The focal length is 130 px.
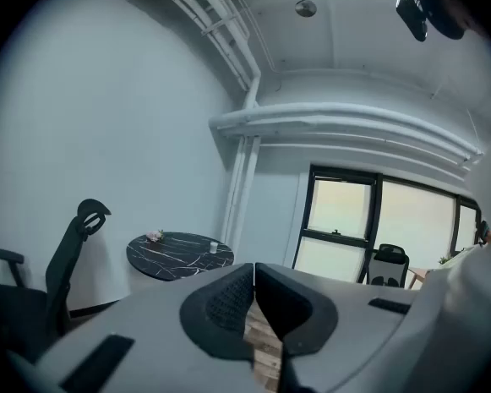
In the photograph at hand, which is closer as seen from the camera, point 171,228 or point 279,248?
point 171,228

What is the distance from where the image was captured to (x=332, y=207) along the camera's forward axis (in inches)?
59.22

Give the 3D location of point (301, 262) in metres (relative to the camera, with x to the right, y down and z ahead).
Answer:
(0.775, 0.937, 1.550)

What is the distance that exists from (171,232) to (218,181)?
0.93m

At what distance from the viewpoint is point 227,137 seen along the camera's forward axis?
5.926ft

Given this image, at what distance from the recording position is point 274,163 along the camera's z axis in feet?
5.28

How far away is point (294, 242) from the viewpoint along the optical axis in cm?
138.3

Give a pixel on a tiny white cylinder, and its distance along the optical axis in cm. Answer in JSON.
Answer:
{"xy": [213, 248], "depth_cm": 95.4}

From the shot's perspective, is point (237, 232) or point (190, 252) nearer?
point (190, 252)

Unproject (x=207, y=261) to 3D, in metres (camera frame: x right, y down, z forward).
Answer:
(-0.263, 0.439, 0.791)

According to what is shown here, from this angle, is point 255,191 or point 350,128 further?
point 255,191

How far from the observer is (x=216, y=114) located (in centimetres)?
153.7

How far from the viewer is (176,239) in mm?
1040

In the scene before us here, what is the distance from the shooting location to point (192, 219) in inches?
59.03

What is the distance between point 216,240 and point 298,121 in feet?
4.84

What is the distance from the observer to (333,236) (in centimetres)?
139.6

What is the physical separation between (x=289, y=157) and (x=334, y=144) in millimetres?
582

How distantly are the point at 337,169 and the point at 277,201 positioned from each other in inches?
37.38
